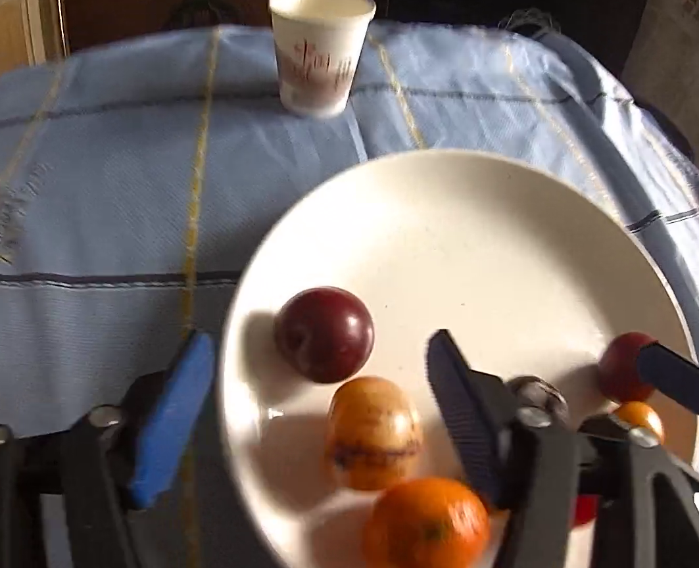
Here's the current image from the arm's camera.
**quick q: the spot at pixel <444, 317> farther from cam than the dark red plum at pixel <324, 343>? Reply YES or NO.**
YES

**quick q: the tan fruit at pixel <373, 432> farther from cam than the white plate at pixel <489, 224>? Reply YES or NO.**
NO

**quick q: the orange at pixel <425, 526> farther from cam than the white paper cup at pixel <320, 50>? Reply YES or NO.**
NO

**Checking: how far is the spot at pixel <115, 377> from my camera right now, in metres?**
The depth is 0.164 m.

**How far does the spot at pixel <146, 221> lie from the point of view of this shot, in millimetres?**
Looks like 212 mm.

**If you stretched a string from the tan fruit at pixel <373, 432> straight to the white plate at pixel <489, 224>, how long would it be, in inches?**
Around 6.1 in.

